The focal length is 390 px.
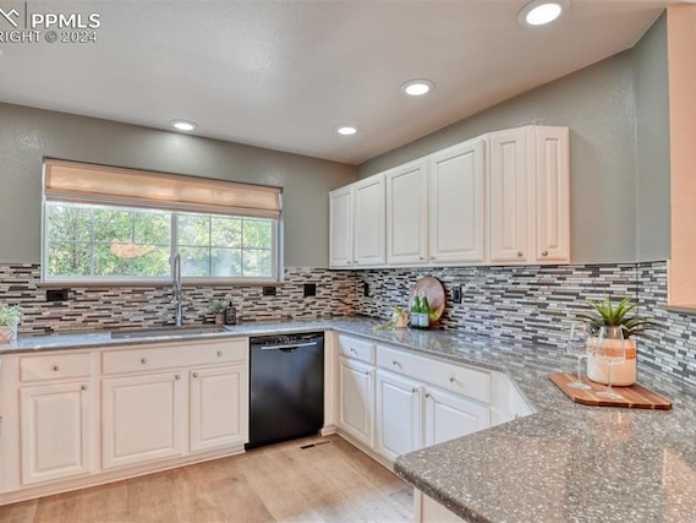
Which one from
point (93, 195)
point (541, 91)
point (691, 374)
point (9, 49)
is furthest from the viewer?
point (93, 195)

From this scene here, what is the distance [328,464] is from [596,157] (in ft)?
7.97

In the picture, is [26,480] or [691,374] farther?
[26,480]

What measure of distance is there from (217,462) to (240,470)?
0.22m

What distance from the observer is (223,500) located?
7.21ft

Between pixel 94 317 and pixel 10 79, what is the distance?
154 cm

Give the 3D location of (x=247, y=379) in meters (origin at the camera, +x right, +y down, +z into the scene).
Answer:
(-0.71, 0.83, 2.75)

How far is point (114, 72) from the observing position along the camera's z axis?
6.88 feet

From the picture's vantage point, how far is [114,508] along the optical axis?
6.90 feet

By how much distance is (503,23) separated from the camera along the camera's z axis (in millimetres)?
1733

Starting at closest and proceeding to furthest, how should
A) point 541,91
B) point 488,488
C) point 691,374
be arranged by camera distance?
point 488,488 → point 691,374 → point 541,91

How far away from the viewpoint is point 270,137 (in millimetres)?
3154

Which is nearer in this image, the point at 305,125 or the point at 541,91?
the point at 541,91

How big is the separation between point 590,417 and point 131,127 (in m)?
3.21

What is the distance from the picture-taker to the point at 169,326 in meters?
2.98

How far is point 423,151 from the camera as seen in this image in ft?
10.2

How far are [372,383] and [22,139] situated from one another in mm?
2837

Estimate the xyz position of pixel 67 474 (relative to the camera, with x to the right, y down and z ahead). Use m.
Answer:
(-1.61, 1.23, 2.21)

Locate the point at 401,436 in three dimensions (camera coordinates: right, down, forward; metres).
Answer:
(0.33, 1.08, 2.43)

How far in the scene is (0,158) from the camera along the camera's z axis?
2470 mm

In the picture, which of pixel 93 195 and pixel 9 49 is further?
pixel 93 195

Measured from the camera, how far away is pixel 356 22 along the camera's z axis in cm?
171

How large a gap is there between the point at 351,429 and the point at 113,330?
1868mm
